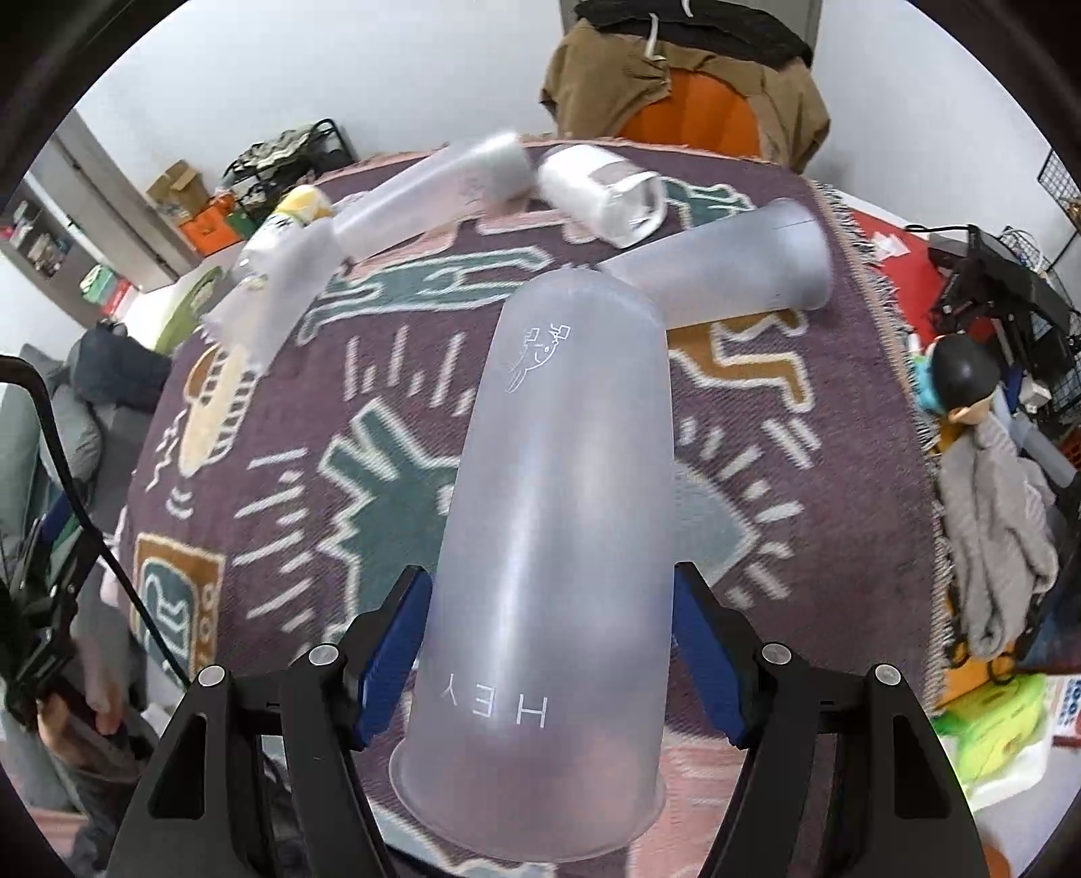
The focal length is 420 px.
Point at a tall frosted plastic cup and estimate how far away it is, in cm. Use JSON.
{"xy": [560, 540], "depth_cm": 9.7}
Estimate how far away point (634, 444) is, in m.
0.116
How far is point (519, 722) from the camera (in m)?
0.077
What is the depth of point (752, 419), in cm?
24.9
